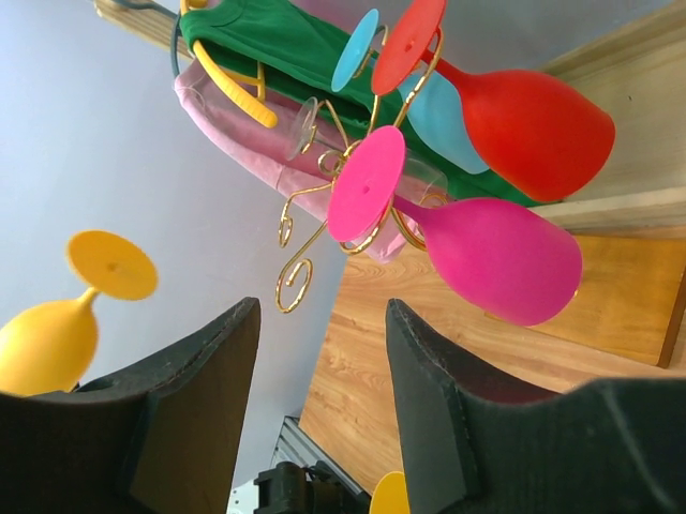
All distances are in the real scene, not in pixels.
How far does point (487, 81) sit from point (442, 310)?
435mm

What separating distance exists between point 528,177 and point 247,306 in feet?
0.825

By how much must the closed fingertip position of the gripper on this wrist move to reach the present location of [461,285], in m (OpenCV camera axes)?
(0.089, 0.002, 0.135)

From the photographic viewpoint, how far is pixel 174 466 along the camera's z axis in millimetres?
73

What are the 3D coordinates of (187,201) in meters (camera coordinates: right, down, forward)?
(-0.329, -0.113, 0.895)

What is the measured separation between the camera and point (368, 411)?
74.0 centimetres

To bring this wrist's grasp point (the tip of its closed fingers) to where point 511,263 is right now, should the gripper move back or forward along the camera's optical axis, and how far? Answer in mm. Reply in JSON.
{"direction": "forward", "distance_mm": 118}

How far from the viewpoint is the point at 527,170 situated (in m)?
0.301

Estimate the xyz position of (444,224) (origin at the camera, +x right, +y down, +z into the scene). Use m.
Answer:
(0.069, -0.020, 0.274)

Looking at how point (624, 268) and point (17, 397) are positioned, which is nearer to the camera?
point (17, 397)

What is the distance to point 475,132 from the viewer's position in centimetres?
30.0

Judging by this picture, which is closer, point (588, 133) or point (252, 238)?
point (588, 133)

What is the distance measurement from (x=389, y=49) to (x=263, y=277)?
74.4 centimetres

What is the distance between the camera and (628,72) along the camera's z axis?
19.90 inches

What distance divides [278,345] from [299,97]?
0.681 meters

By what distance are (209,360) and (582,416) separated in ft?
0.247

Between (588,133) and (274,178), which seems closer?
(588,133)

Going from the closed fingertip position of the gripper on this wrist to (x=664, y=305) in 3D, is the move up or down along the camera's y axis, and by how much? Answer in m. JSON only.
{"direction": "down", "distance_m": 0.028}

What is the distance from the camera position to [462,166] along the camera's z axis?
16.59 inches

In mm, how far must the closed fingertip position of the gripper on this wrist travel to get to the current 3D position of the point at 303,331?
893

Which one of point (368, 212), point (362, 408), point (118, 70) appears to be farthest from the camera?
point (118, 70)

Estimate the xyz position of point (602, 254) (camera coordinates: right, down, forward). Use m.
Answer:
(0.284, 0.000, 0.447)

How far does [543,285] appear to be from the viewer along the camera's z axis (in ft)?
0.905

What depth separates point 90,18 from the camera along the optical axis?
0.805m

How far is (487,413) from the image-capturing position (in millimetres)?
51

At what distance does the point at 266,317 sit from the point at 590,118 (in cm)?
80.9

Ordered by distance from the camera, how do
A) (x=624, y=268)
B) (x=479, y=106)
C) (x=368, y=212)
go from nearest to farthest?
(x=368, y=212) → (x=479, y=106) → (x=624, y=268)
